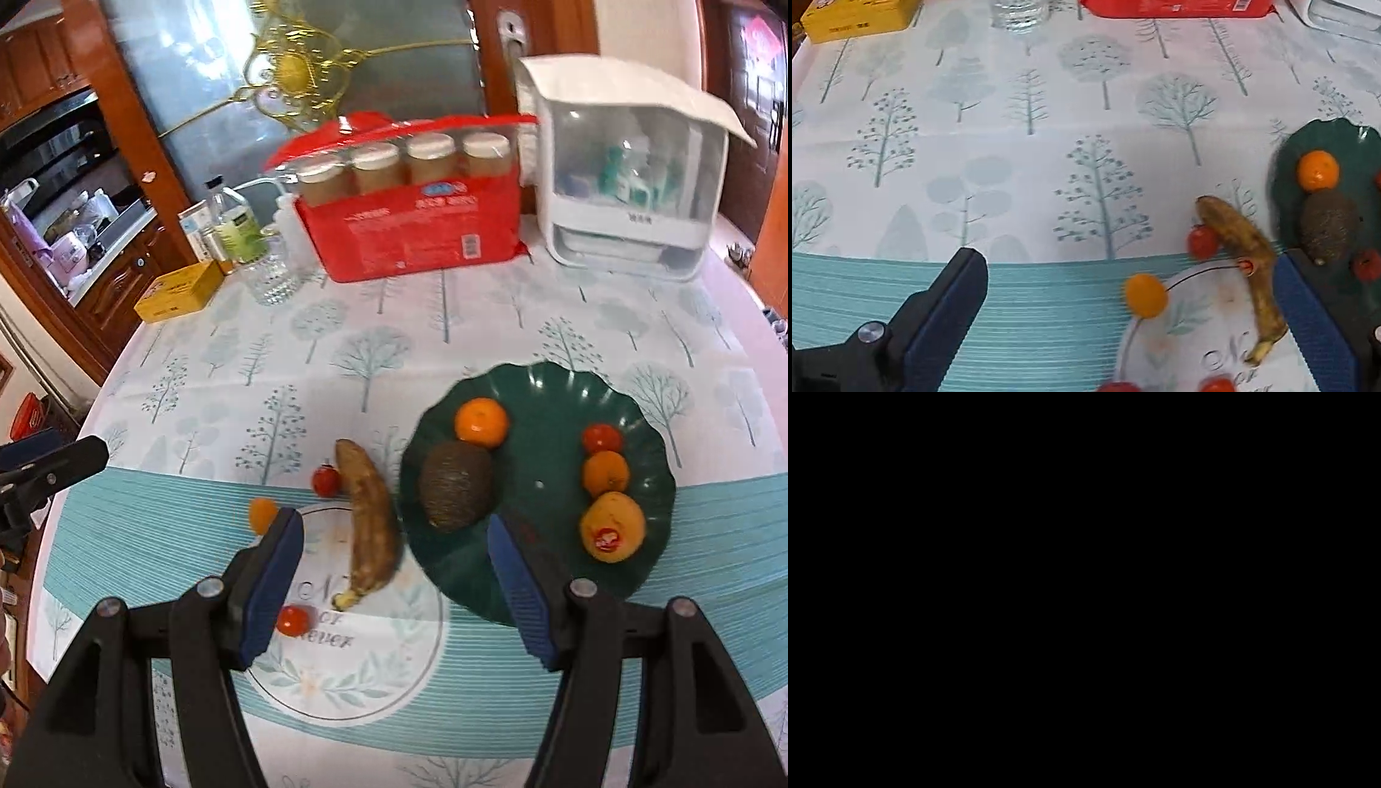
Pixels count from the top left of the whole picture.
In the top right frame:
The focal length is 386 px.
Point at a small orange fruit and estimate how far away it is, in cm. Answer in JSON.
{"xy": [1147, 295], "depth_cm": 27.7}
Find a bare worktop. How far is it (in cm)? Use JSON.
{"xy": [1016, 133], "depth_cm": 37.7}
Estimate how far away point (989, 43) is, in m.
0.445
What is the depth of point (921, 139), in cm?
35.7
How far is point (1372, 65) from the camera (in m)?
0.525
